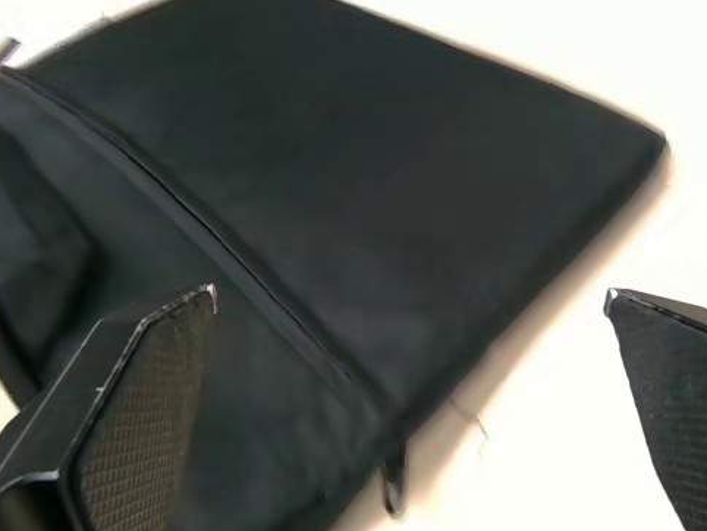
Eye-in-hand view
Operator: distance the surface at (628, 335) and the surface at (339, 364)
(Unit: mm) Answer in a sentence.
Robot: The vector from the surface at (628, 335) to the surface at (339, 364) has a length of 106 millimetres.
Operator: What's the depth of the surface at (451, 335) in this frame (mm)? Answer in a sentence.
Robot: From where the picture was taken, the surface at (451, 335) is about 192 millimetres away.
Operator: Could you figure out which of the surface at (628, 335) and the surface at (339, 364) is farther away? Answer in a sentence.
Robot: When the surface at (628, 335) and the surface at (339, 364) are compared by camera distance, the farther is the surface at (339, 364).
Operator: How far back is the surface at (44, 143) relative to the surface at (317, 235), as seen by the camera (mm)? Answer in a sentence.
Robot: The offset in depth of the surface at (44, 143) relative to the surface at (317, 235) is 81 millimetres.
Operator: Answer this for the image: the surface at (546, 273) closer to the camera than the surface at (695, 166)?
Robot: Yes
